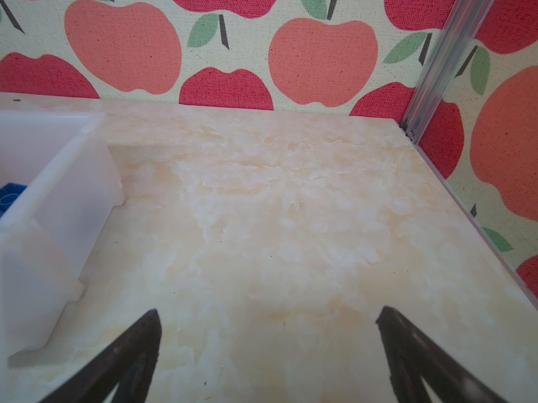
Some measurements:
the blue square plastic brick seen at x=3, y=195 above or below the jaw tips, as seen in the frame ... above
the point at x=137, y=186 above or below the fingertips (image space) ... above
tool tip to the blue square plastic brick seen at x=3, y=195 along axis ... 5 inches
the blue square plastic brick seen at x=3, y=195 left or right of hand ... left
